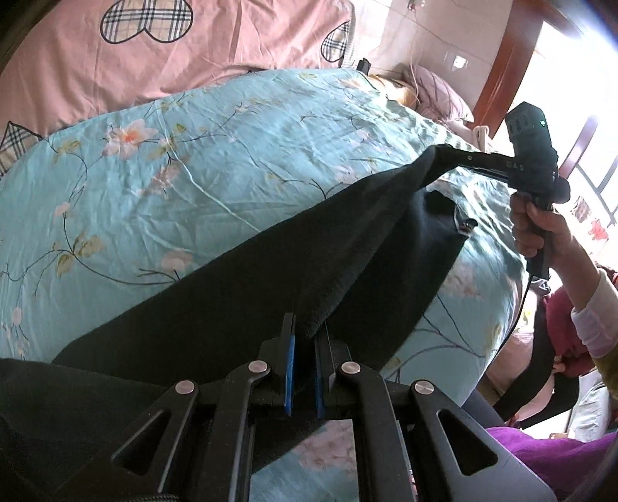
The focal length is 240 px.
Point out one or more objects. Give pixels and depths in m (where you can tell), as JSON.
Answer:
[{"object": "bright window", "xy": [579, 97]}, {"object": "teal floral bedspread", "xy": [201, 162], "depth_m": 0.281}]

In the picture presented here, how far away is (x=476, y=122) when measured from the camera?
111.2 centimetres

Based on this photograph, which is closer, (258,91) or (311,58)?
(258,91)

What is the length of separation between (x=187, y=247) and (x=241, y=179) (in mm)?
106

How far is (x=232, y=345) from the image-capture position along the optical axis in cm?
13.5

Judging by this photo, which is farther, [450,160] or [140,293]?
[450,160]

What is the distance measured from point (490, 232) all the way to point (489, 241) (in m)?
0.024

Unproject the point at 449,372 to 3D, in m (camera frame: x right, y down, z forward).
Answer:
(0.128, 0.099, 0.165)

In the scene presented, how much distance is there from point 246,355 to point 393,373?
0.117 meters

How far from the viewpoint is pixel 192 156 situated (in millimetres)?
287

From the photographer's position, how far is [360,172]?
11.74 inches

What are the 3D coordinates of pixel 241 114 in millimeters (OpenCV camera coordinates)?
(-109, -254, 349)

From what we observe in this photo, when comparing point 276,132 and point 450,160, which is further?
point 276,132

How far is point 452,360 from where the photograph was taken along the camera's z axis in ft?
0.562

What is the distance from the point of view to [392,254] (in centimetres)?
21.8

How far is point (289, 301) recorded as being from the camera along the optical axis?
144 millimetres

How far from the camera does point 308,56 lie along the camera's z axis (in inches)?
19.98

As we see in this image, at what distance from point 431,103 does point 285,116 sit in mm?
1202
